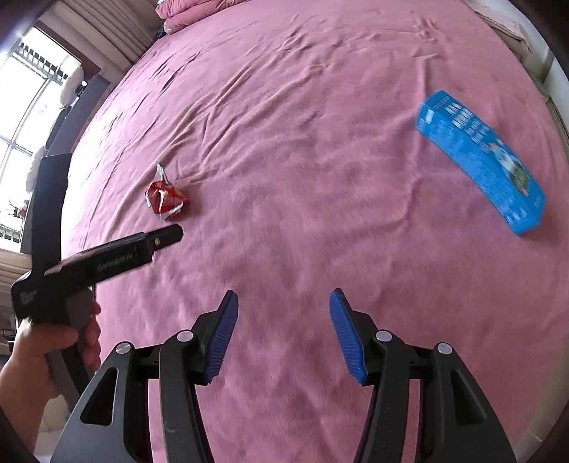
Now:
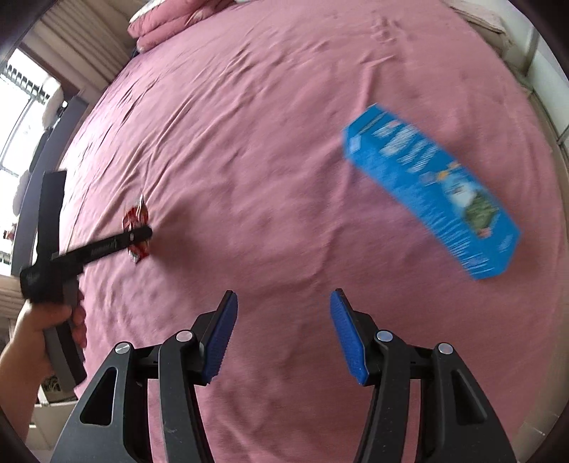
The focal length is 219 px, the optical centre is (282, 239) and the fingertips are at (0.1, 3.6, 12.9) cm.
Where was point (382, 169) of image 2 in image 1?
[450, 138]
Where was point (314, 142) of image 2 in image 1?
[386, 113]
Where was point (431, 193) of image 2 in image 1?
[487, 158]
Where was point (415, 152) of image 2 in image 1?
[474, 127]
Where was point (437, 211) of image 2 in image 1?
[490, 173]
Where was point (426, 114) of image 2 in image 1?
[472, 104]
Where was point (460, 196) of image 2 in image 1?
[506, 163]
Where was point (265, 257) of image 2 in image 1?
[356, 201]
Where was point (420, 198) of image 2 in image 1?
[478, 162]
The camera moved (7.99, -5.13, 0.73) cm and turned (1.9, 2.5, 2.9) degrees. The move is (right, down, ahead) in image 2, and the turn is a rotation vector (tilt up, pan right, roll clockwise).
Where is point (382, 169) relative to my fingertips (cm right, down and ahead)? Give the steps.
Same point in image 1: (450, 138)
Lens distortion: too large to triangulate
Depth ≈ 16.9 cm
Right of the camera ≈ 8.7 cm
Down from the camera ≈ -6.0 cm
Offset = (right, down, depth) - fingertips = (8.7, -6.0, 16.9) - (0.1, 3.6, 12.9) = (8.6, -9.6, 4.0) cm
Between the fingers? no
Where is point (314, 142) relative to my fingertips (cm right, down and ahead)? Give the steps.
Same point in image 1: (386, 113)
Lens distortion: too large to triangulate
Depth ≈ 22.1 cm
Right of the camera ≈ 3.5 cm
Down from the camera ≈ -10.6 cm
Offset = (right, down, depth) - fingertips = (3.5, -10.6, 22.1) - (0.1, 3.6, 12.9) = (3.4, -14.2, 9.2) cm
Between the fingers? no
